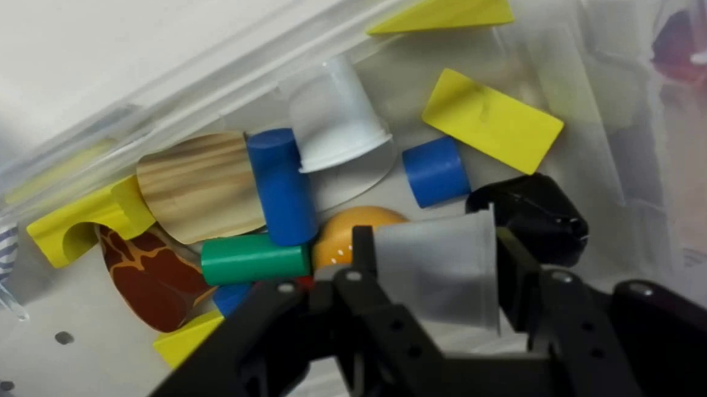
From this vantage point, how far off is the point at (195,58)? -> 24.2 centimeters
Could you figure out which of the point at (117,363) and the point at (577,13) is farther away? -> the point at (117,363)
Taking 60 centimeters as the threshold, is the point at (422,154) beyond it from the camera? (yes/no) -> no
